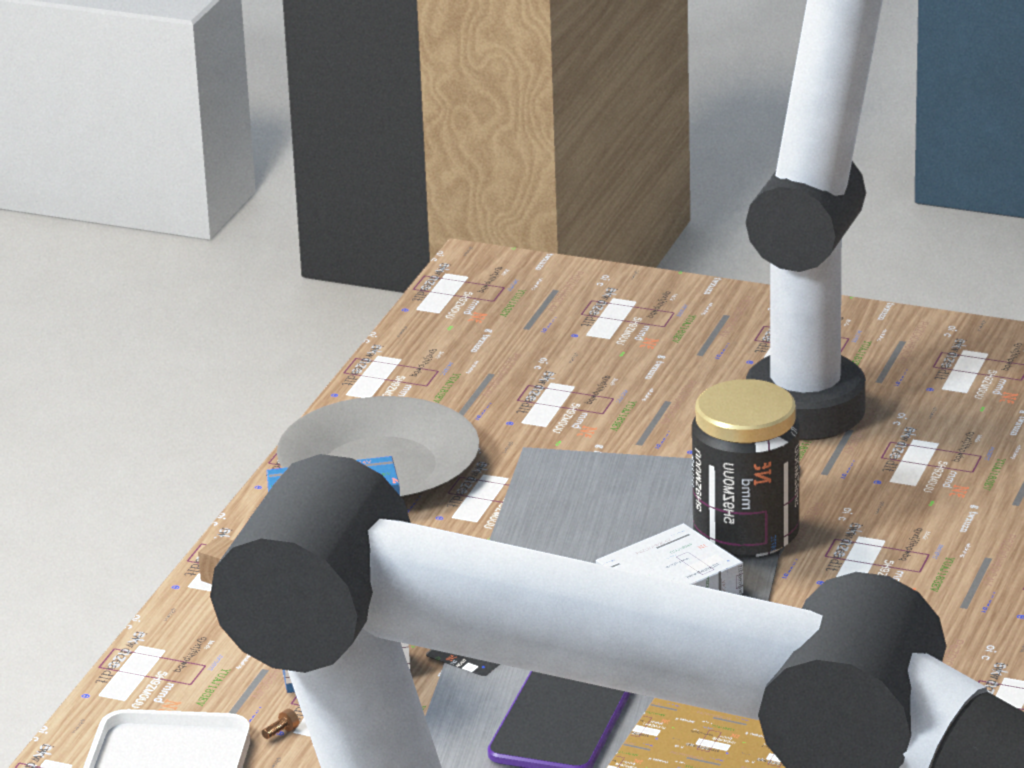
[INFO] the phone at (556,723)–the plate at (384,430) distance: 0.4 meters.
